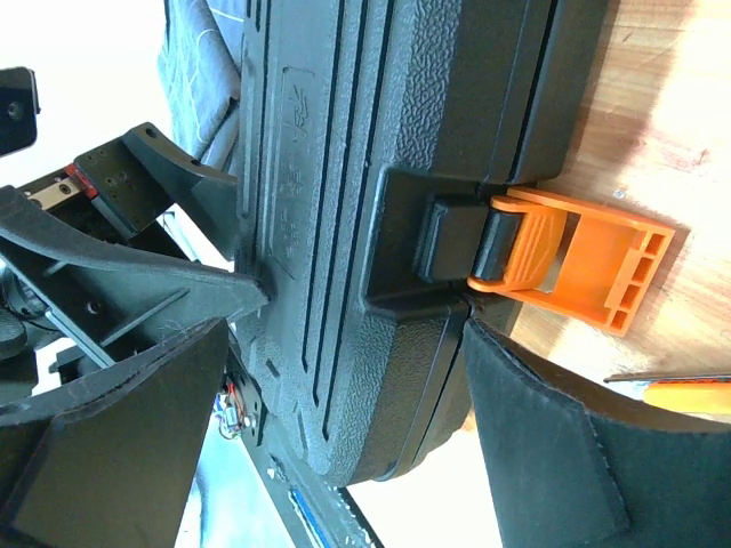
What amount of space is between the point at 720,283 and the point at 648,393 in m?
0.037

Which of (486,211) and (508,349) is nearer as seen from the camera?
(508,349)

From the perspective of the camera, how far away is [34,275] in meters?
0.186

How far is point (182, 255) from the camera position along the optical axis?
0.279 m

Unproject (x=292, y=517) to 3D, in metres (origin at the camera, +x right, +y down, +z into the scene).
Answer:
(-0.061, 0.218, 0.390)

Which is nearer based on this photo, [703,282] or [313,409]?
[703,282]

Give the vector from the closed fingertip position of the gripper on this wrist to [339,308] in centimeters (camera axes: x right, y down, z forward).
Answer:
(-0.1, -0.7, 0.3)

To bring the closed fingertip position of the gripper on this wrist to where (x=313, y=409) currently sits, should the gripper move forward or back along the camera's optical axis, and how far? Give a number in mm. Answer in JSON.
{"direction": "forward", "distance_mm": 34}

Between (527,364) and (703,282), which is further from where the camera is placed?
(703,282)

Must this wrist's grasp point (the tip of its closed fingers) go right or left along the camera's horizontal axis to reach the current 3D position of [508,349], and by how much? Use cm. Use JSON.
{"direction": "right", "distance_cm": 4.4}

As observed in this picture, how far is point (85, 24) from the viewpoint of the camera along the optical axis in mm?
520

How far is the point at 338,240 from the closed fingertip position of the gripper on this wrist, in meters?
0.030

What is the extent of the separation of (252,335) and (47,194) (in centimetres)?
12.3

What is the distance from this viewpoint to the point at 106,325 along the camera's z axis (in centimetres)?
20.4

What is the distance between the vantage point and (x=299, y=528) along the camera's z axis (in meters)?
0.380

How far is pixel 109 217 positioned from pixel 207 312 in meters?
0.096

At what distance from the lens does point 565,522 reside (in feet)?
0.250

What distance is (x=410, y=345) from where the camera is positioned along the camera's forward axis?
0.142m

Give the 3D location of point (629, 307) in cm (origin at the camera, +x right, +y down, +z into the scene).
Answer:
(7.8, 1.1, 12.8)

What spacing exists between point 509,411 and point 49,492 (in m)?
0.090

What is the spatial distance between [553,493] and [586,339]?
86 millimetres

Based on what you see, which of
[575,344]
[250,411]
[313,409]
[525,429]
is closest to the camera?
[525,429]

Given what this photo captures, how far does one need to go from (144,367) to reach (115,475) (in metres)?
0.024

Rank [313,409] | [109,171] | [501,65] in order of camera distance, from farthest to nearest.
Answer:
[109,171], [313,409], [501,65]

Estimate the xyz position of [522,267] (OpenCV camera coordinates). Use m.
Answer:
(0.051, -0.001, 0.140)

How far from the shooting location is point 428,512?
0.238 meters

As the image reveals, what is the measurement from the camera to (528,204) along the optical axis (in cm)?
13.2
